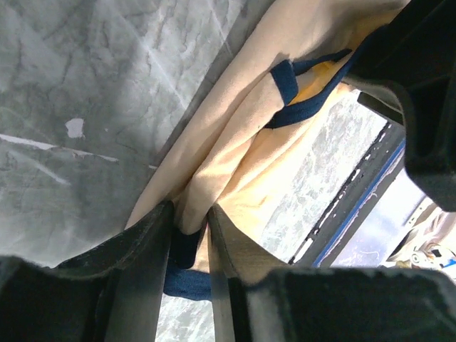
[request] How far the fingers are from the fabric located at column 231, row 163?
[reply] Straight-line range from the fingertips to the fabric located at column 231, row 163: 3 cm.
